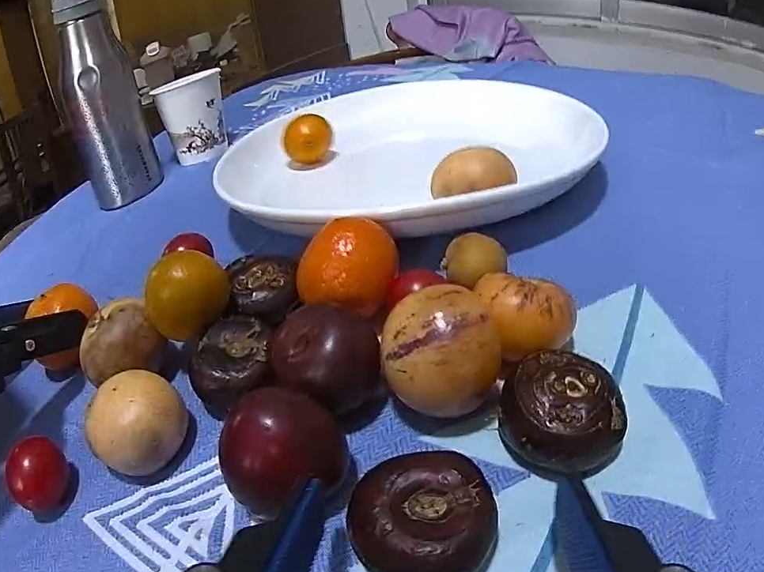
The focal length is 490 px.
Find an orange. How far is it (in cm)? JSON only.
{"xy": [349, 264], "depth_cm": 18.1}
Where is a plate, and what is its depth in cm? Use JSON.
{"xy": [392, 132], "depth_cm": 35.8}
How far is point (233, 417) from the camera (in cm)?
13.3
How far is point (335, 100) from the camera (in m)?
0.367
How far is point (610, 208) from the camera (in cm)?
26.3
